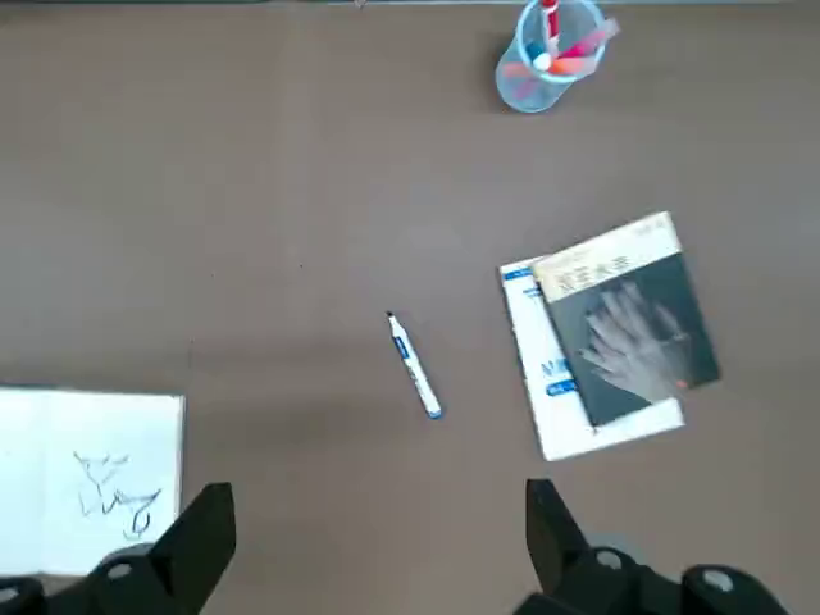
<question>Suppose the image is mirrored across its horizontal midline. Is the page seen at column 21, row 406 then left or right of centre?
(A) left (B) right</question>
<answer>A</answer>
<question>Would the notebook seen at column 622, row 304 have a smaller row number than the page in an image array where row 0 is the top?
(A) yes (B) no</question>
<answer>A</answer>
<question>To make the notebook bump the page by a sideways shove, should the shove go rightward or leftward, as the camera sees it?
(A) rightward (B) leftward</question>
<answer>B</answer>
